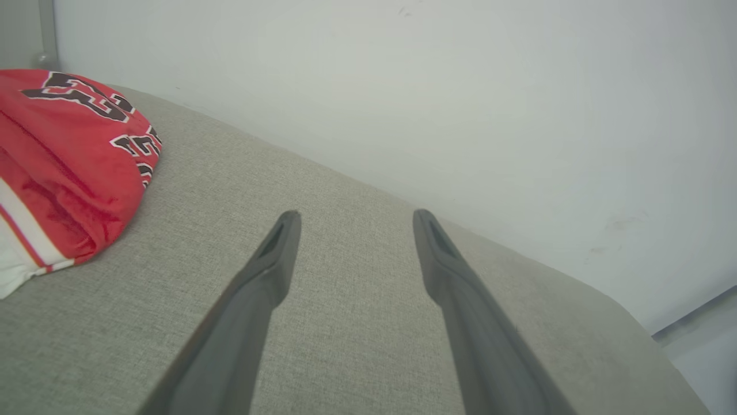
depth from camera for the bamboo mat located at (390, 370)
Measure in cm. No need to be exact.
bamboo mat not visible
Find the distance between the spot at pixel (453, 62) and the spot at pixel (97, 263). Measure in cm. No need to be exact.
59 cm
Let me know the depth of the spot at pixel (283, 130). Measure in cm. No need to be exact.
64 cm
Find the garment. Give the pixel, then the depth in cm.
(64, 155), 19 cm
